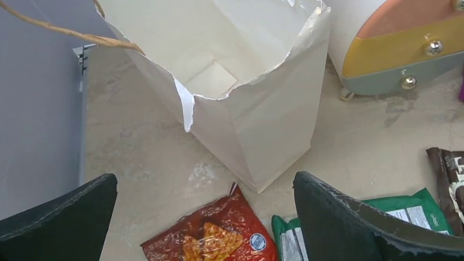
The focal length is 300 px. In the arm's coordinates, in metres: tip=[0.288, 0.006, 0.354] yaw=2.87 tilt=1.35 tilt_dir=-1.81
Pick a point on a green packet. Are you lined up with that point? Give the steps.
Green packet: at (418, 208)
Spot straight below the gripper: (243, 255)
Gap right in the image: about 0.247 m
Gap up in the image: about 0.053 m
Image right, in the arm's axes = (cos(yaw), sin(yaw)) = (cos(2.87), sin(2.87)) = (-0.963, 0.268)
Image up, in the arm's axes = (-sin(yaw), cos(yaw)) = (-0.268, -0.963)
Move = gap right * image right + gap up * image up = 0.247 * (-0.963, 0.268) + 0.053 * (-0.268, -0.963) = (-0.252, 0.015) m
New position = tip + move = (0.288, 0.006) + (-0.252, 0.015) = (0.036, 0.021) m
Distance to move = sqrt((-0.252)^2 + 0.015^2) = 0.252 m
Lined up (within 0.02 m)? 0.252 >= 0.02, so no
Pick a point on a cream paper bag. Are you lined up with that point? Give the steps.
Cream paper bag: at (228, 28)
Spot straight below the gripper: (243, 255)
Gap right in the image: about -0.001 m
Gap up in the image: about 0.307 m
Image right, in the arm's axes = (cos(yaw), sin(yaw)) = (cos(2.87), sin(2.87)) = (-0.963, 0.268)
Image up, in the arm's axes = (-sin(yaw), cos(yaw)) = (-0.268, -0.963)
Move = gap right * image right + gap up * image up = -0.001 * (-0.963, 0.268) + 0.307 * (-0.268, -0.963) = (-0.081, -0.296) m
New position = tip + move = (0.288, 0.006) + (-0.081, -0.296) = (0.207, -0.290) m
Distance to move = sqrt((-0.081)^2 + (-0.296)^2) = 0.307 m
Lined up (within 0.02 m)? 0.307 >= 0.02, so no
